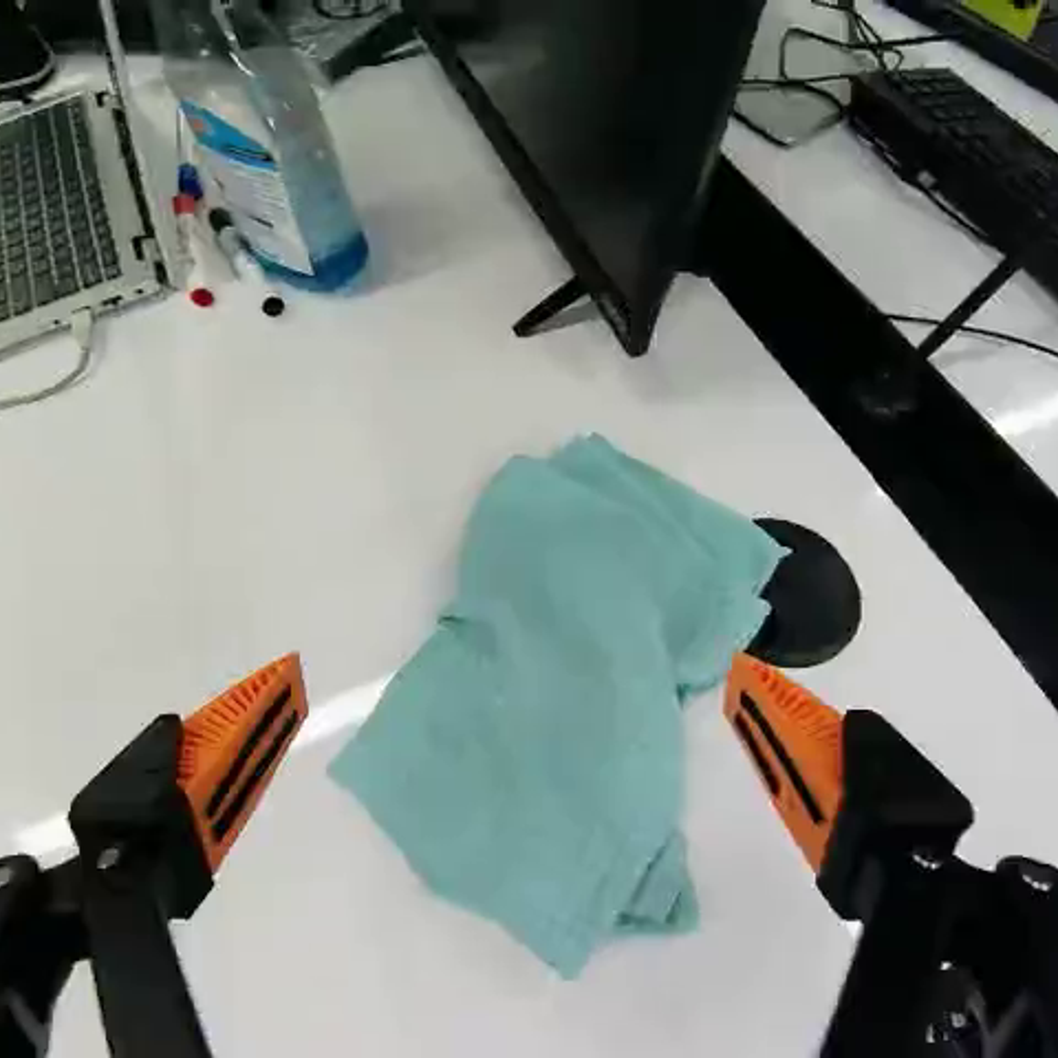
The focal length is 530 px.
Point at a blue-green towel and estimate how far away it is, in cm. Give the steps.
Location: (552, 682)
Edge pixels: (475, 914), (704, 499)
Apparent size = sqrt((704 - 475)^2 + (914 - 499)^2) = 474 px
Real size ≈ 25.0 cm
Distance = focal length * real size / apparent size = 530 * 25.0 / 474 = 28.0 cm
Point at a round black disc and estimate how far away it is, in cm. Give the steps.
Location: (807, 596)
Edge pixels: (801, 666), (810, 529)
Apparent size = sqrt((810 - 801)^2 + (666 - 529)^2) = 137 px
Real size ≈ 8.3 cm
Distance = focal length * real size / apparent size = 530 * 8.3 / 137 = 32.1 cm
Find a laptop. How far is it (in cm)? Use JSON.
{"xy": [34, 210], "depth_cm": 43.1}
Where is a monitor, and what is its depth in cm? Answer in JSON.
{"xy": [596, 133], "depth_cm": 27.1}
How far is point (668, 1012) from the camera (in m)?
0.236
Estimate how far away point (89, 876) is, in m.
0.098
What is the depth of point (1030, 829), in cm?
25.8
